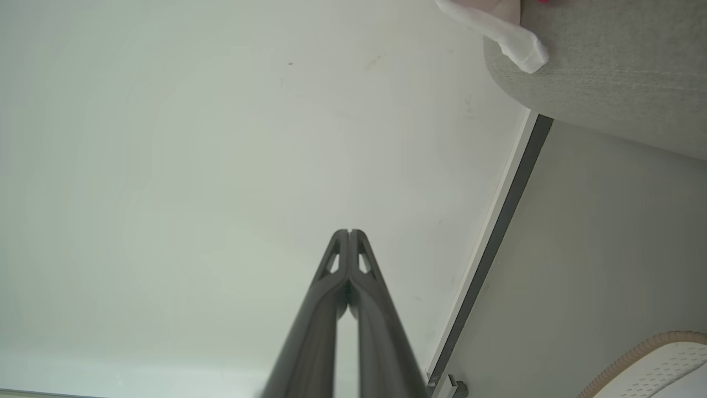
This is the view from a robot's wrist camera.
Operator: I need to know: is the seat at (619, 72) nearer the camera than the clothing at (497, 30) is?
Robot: yes
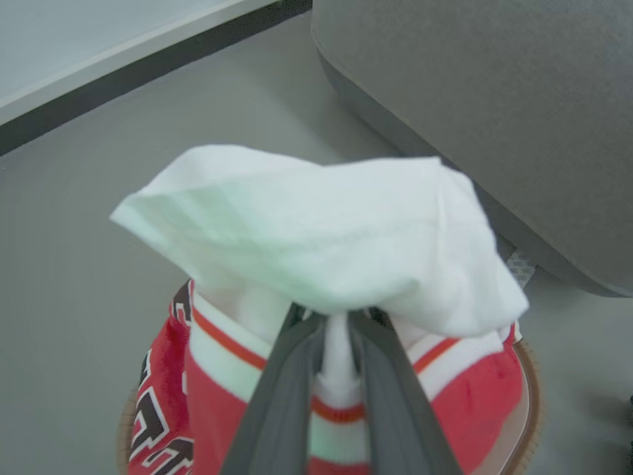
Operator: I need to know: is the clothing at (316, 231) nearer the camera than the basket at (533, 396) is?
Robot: yes
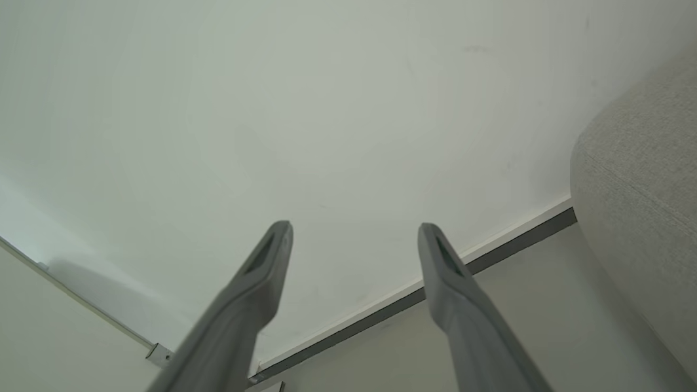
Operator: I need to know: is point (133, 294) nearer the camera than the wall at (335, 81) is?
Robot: no
